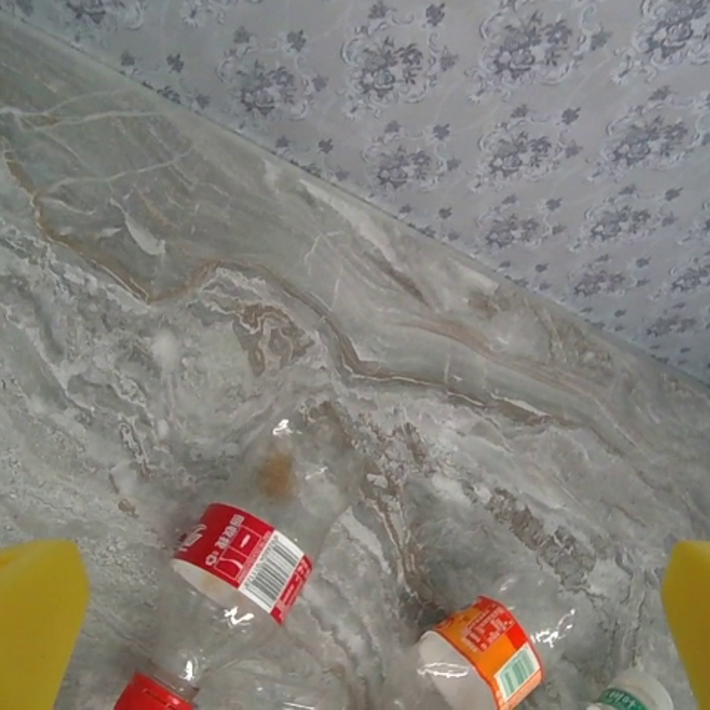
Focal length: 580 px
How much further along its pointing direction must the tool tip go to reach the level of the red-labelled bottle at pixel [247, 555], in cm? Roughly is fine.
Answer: 13 centimetres
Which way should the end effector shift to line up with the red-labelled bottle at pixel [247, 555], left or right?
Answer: left
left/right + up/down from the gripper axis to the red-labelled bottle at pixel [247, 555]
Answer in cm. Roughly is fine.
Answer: 6 centimetres left, 12 centimetres down
